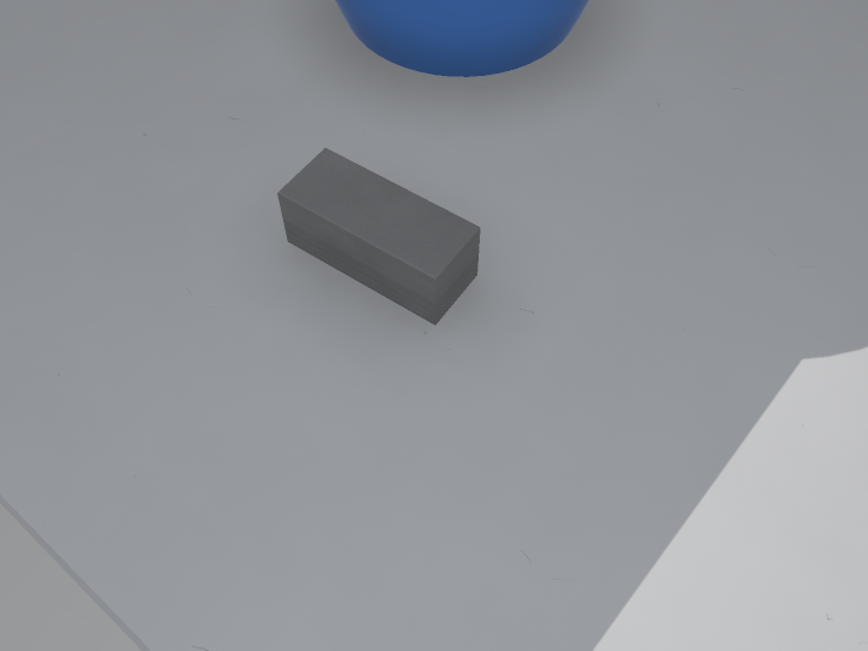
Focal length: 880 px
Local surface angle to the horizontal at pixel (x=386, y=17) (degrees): 77°
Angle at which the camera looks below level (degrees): 56°
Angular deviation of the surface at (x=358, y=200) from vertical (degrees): 90°
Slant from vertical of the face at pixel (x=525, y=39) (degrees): 16°
